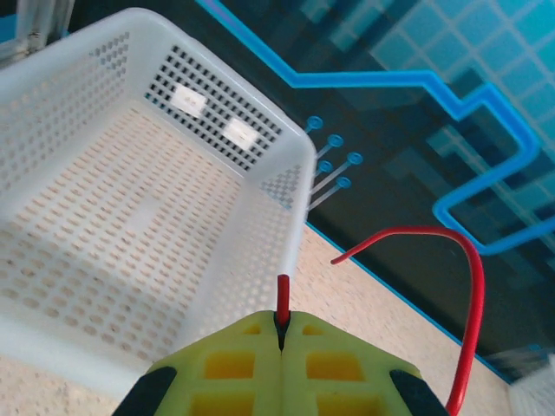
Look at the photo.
- range to point <200, 111>: 429 mm
- point <253, 213> depth: 409 mm
- point <279, 209> z distance from camera: 377 mm
- which farther point <554, 234> or point <105, 61>: Point <554, 234>
- lens-to-point <507, 363> distance: 666 mm
